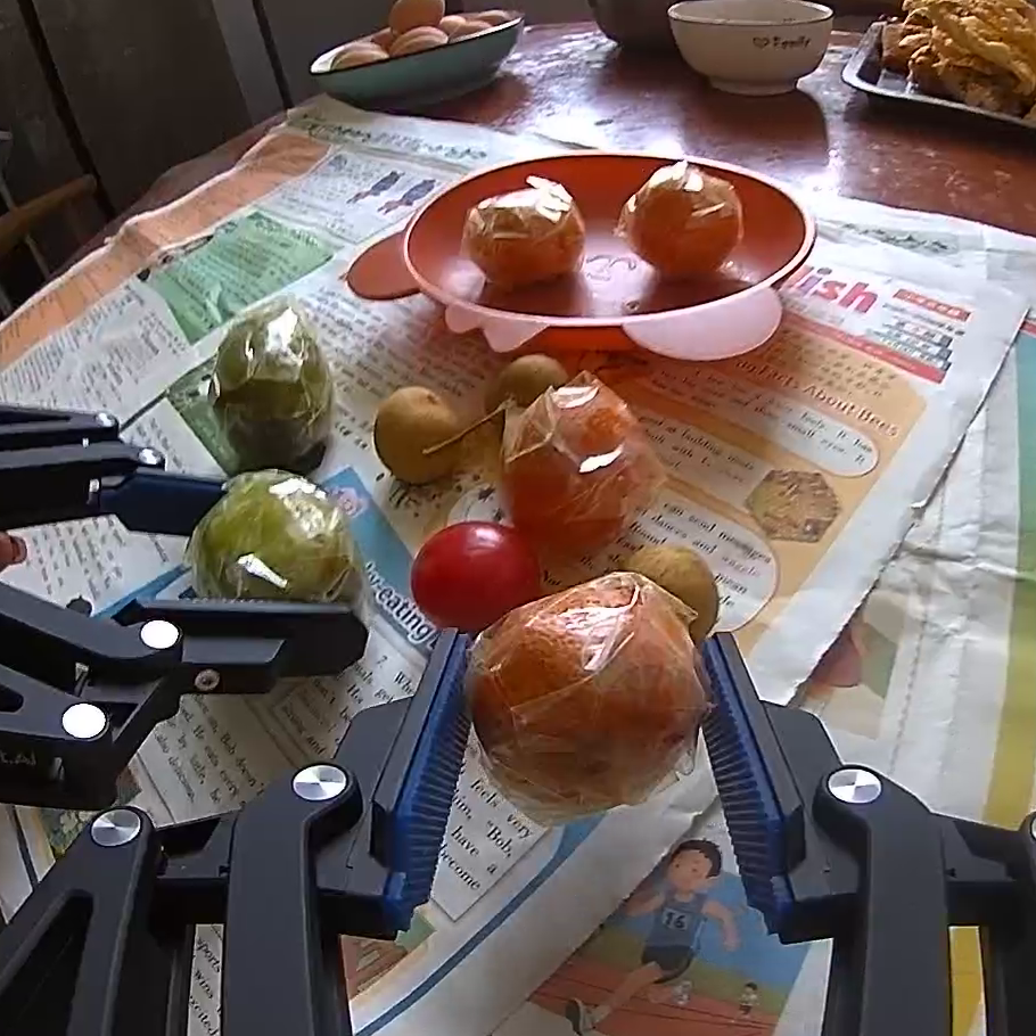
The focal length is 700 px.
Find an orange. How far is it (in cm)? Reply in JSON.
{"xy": [583, 687], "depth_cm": 9.6}
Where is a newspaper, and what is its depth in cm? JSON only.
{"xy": [805, 451], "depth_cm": 19.2}
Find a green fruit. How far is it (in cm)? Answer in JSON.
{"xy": [273, 537], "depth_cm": 14.6}
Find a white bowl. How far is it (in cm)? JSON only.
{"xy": [754, 44], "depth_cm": 37.2}
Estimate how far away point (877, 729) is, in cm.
13.7
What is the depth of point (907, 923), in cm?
5.4
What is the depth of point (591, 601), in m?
0.108
